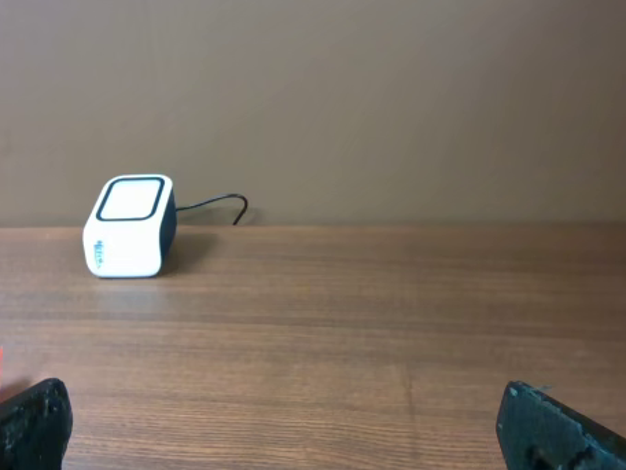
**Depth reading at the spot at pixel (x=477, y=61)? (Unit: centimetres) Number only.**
55.1

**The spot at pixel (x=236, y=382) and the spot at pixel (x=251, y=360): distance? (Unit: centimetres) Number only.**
2.7

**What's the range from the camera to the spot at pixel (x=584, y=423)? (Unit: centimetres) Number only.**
7.5

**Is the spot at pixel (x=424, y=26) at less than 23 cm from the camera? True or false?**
false

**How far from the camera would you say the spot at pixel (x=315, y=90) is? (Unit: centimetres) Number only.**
57.0

